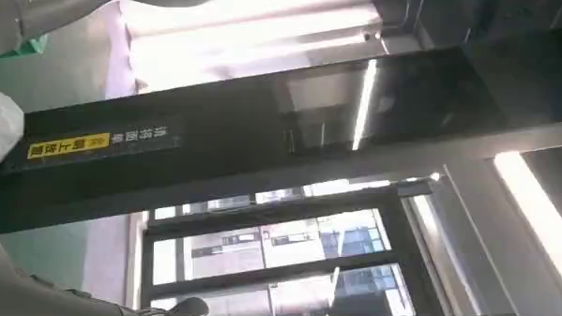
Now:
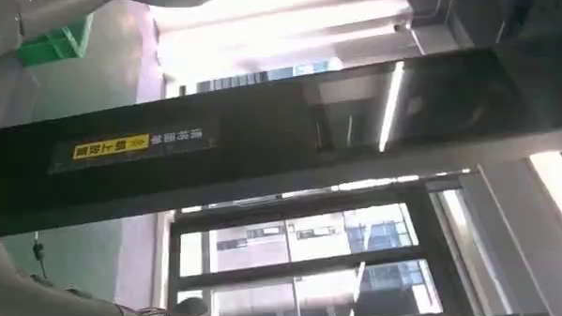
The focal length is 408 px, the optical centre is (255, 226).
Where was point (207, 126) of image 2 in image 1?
[172, 124]
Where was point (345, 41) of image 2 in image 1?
[317, 49]
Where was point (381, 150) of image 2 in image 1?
[354, 148]
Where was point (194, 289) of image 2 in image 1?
[167, 297]
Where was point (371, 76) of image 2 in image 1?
[340, 74]
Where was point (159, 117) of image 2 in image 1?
[120, 115]
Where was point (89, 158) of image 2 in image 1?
[45, 157]
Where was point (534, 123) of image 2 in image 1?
[503, 121]
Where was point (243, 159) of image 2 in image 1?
[209, 158]
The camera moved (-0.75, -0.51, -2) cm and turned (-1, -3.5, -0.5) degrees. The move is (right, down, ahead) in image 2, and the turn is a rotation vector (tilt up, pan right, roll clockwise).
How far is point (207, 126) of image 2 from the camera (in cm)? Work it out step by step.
In image 1: (172, 124)
Lens distortion: small
Without the rotation = (172, 124) rotated by (1, 3.5, 0.5) degrees = (198, 117)
Shift in x = 198 - 207 = -9 px, too small to triangulate
Estimated depth ≈ 47.1 cm
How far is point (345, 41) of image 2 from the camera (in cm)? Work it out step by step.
In image 1: (317, 49)
Lens distortion: small
Without the rotation = (317, 49) rotated by (1, 3.5, 0.5) degrees = (345, 39)
Shift in y = 39 - 41 = -2 px, too small to triangulate
Estimated depth ≈ 331.6 cm
